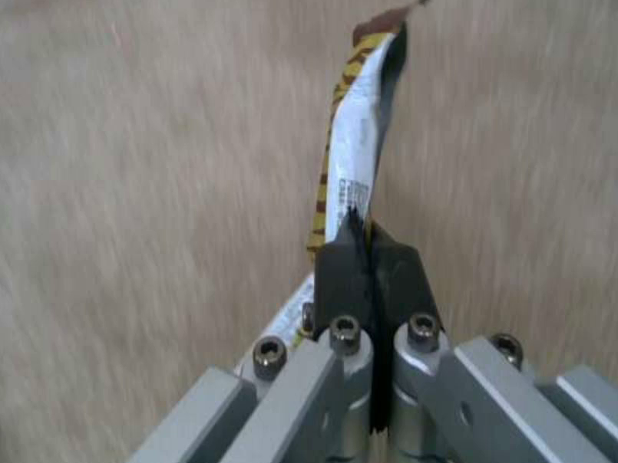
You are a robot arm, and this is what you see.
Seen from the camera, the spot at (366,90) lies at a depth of 13.8 cm.
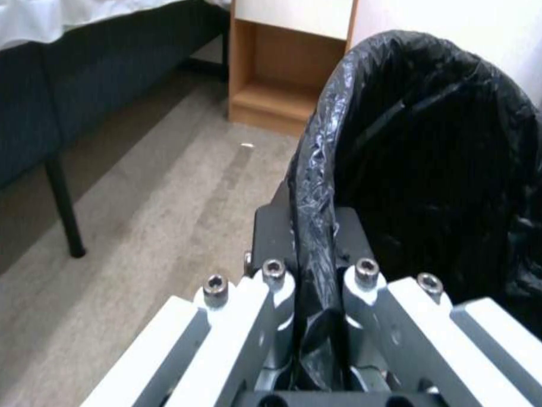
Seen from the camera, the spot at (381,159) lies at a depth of 18.9 cm.
